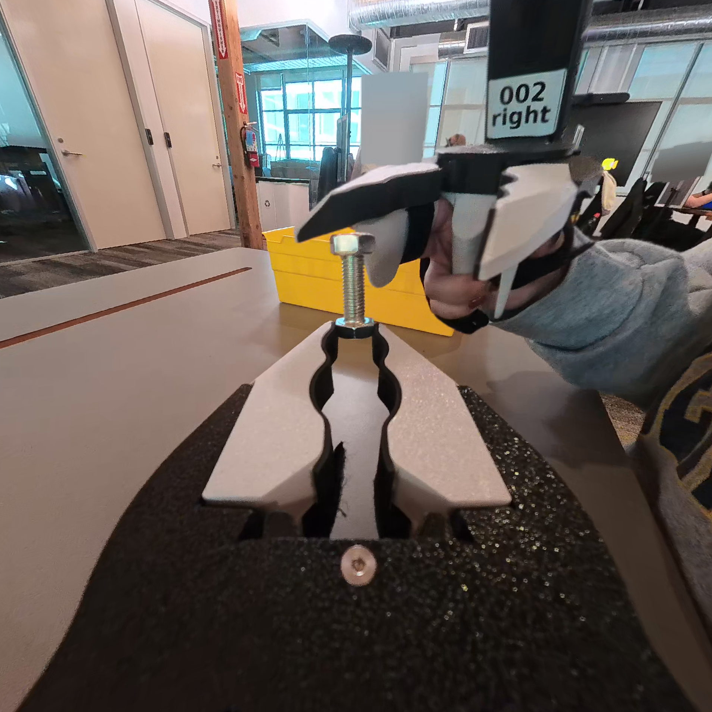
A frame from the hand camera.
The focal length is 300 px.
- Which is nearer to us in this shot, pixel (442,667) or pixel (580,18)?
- Pixel (442,667).
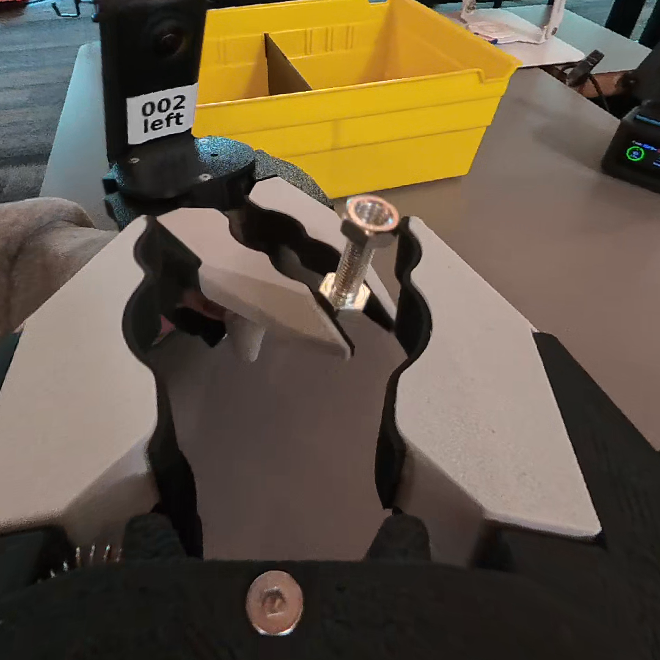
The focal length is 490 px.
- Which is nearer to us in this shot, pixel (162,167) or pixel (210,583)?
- Pixel (210,583).
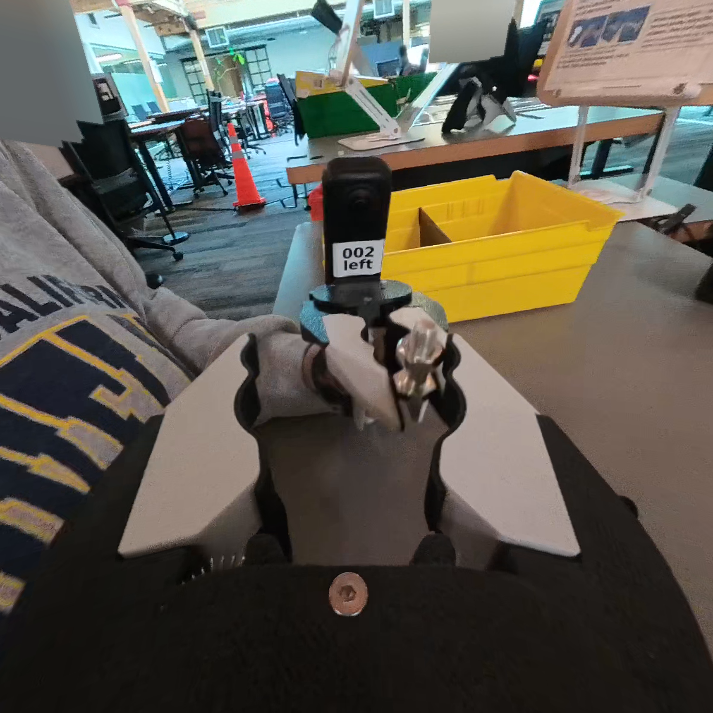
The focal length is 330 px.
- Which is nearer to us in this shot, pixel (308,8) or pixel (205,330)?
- Pixel (205,330).
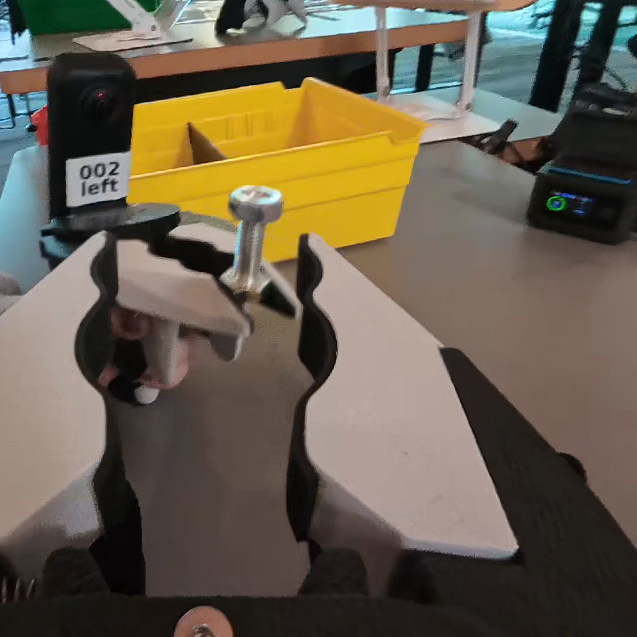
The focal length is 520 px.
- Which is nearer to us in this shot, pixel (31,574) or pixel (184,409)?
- Pixel (31,574).
